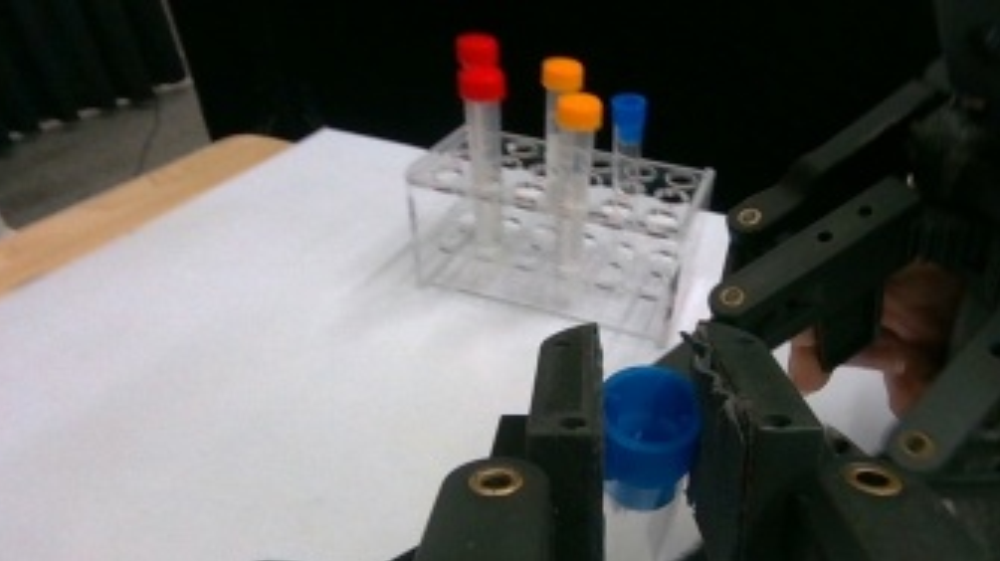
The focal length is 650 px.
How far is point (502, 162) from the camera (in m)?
0.350
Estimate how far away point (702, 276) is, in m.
0.416
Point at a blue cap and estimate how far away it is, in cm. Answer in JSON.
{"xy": [649, 392], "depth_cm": 10.2}
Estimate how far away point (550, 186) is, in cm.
34.6
